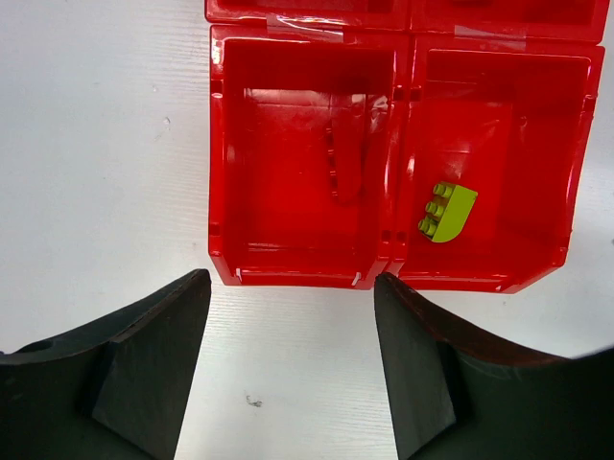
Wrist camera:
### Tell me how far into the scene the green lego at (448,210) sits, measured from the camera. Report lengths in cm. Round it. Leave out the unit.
29

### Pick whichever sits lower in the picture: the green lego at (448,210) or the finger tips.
the finger tips

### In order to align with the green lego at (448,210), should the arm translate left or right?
right

